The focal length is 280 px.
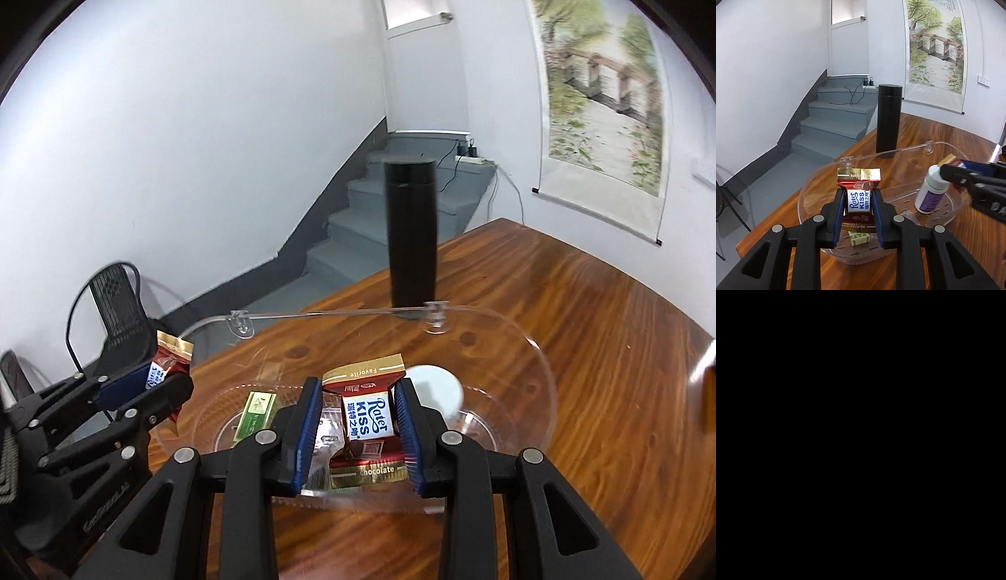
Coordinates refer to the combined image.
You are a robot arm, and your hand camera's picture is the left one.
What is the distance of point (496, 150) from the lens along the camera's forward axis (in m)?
1.237

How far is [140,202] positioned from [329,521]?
160.1 centimetres

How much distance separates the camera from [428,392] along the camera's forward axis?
16.7 cm

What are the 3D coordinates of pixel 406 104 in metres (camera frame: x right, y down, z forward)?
(0.363, -1.534, 1.566)

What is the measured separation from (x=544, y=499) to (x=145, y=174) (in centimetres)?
167.3

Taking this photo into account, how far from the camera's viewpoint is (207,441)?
0.825ft

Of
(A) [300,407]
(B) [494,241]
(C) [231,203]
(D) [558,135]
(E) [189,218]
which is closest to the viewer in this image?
(A) [300,407]

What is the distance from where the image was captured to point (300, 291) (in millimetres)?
1824

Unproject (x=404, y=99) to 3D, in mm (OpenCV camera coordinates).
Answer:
(354, -1572, 1552)

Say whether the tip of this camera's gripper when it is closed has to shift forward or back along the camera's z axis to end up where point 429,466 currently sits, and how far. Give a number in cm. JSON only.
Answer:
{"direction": "back", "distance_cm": 6.1}

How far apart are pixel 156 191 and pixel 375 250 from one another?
1327mm

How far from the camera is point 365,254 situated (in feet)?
5.635

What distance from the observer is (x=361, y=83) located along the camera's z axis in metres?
1.481

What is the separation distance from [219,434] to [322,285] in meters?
1.633

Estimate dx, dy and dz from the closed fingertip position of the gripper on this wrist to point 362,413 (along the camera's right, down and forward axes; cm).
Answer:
(0.1, 0.5, -2.2)

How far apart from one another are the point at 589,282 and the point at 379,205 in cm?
150.9

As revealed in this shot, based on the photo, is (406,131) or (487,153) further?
(406,131)

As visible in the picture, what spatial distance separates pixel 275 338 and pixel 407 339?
0.183 meters

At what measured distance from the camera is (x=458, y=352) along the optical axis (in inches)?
12.60

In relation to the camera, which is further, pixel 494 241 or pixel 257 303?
pixel 257 303

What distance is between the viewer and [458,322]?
0.360 meters

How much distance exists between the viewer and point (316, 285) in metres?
1.868

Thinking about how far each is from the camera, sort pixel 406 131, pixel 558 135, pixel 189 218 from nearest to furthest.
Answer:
pixel 558 135
pixel 189 218
pixel 406 131

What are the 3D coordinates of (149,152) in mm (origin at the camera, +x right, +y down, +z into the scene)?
(-1074, -839, 936)

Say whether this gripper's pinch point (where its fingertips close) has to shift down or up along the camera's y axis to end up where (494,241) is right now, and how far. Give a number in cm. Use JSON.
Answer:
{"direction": "up", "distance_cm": 19.8}

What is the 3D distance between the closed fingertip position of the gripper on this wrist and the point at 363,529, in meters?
0.154
